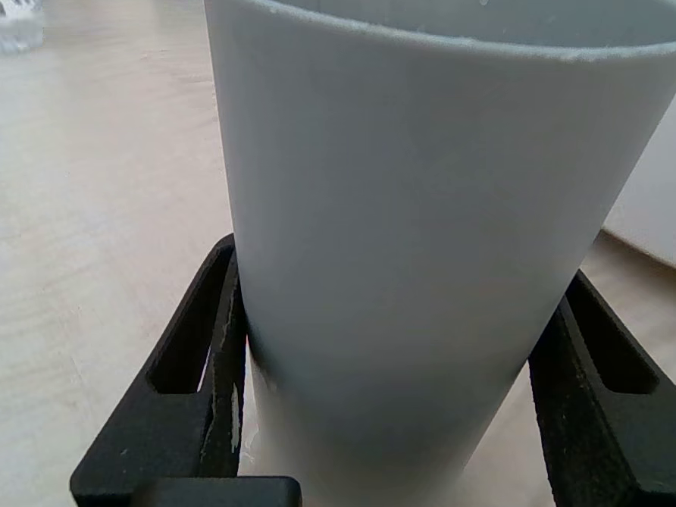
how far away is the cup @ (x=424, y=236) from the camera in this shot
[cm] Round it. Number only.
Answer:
7
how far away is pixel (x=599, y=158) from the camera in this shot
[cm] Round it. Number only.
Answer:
7
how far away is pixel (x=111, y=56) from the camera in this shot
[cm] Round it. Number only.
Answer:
44
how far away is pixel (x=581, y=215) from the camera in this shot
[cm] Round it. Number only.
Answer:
7
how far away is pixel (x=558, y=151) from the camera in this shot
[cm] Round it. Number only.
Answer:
6
